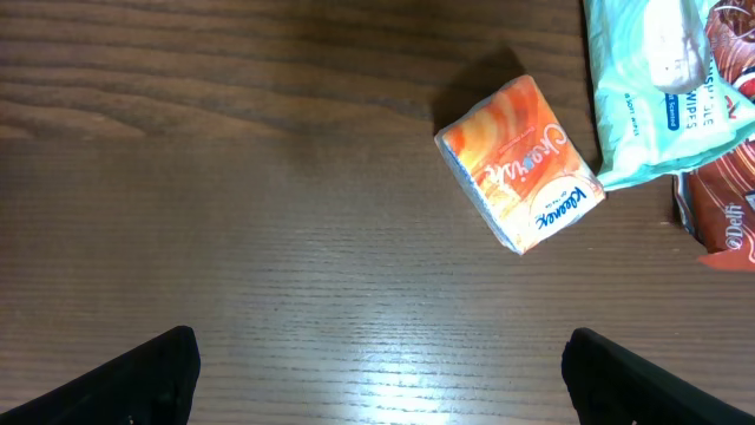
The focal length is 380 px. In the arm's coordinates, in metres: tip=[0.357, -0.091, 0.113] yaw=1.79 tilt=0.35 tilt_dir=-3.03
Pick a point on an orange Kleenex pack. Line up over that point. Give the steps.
Orange Kleenex pack: at (531, 184)
Going straight down, the gripper lands at: (370, 250)
Gap right in the picture ≈ 0.075 m
Gap up in the picture ≈ 0.039 m
Picture right, in the arm's axes = (cos(yaw), sin(yaw)) = (cos(1.79), sin(1.79)) = (-0.217, 0.976)
Picture up, in the arm's axes = (-sin(yaw), cos(yaw)) = (-0.976, -0.217)
Move = gap right · picture right + gap up · picture up = 0.075 · (-0.217, 0.976) + 0.039 · (-0.976, -0.217) = (-0.054, 0.065) m
Goal = tip + move = (0.357, -0.091) + (-0.054, 0.065) = (0.303, -0.026) m
Length of the move = √((-0.054)² + 0.065²) = 0.085 m
Lined up before moving (within 0.02 m)? 0.085 ≥ 0.02, so no
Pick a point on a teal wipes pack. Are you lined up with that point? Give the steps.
Teal wipes pack: at (664, 131)
Going straight down, the gripper lands at: (370, 250)
Gap right in the picture ≈ 0.138 m
Gap up in the picture ≈ 0.064 m
Picture right, in the arm's axes = (cos(yaw), sin(yaw)) = (cos(1.79), sin(1.79)) = (-0.217, 0.976)
Picture up, in the arm's axes = (-sin(yaw), cos(yaw)) = (-0.976, -0.217)
Move = gap right · picture right + gap up · picture up = 0.138 · (-0.217, 0.976) + 0.064 · (-0.976, -0.217) = (-0.092, 0.121) m
Goal = tip + move = (0.357, -0.091) + (-0.092, 0.121) = (0.265, 0.030) m
Length of the move = √((-0.092)² + 0.121²) = 0.152 m
Lined up (within 0.02 m)? 0.152 ≥ 0.02, so no
